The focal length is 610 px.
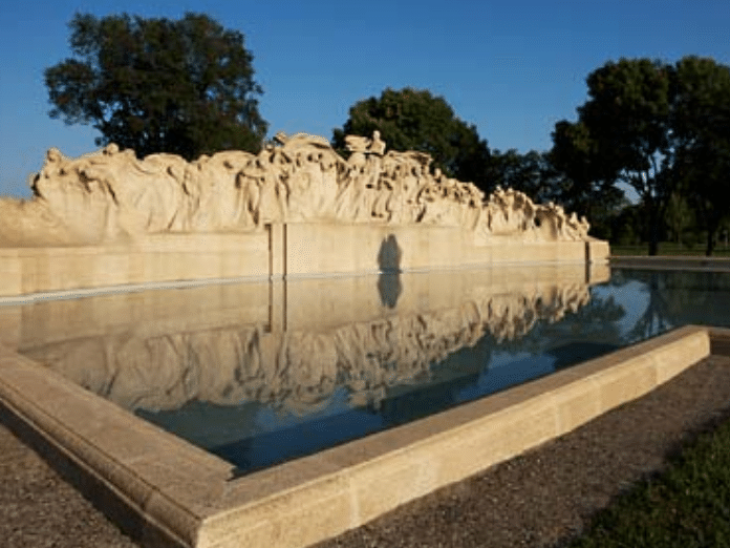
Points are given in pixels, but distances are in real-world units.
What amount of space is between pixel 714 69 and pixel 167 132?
1280 inches

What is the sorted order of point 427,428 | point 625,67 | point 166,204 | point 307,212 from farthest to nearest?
point 625,67
point 307,212
point 166,204
point 427,428

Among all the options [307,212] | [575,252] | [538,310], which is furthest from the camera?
[575,252]

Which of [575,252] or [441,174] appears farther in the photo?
[575,252]

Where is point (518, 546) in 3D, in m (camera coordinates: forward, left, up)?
(2.75, -0.70, -1.23)

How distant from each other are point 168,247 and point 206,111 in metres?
24.5

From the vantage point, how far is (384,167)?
22.4m

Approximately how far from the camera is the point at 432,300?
12813 millimetres

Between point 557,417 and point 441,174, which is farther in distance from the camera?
point 441,174

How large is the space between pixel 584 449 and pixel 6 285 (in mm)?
11645

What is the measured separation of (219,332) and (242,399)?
344 centimetres

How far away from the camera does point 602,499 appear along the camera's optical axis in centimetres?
324

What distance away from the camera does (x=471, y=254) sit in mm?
25327

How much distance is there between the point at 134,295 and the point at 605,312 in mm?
9459

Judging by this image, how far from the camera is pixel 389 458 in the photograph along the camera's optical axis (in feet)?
10.2

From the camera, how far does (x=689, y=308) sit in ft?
38.6

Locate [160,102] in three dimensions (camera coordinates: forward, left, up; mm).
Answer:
(35918, 11817, 9953)

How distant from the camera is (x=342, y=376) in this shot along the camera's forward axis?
6.35 meters

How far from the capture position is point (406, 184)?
75.5 ft

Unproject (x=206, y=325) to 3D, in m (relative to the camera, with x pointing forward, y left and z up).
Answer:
(9.33, 2.40, -0.78)

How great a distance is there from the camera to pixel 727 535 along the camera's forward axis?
275 cm

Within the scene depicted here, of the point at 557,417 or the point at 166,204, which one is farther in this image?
the point at 166,204

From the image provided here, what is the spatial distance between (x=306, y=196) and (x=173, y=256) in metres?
5.18
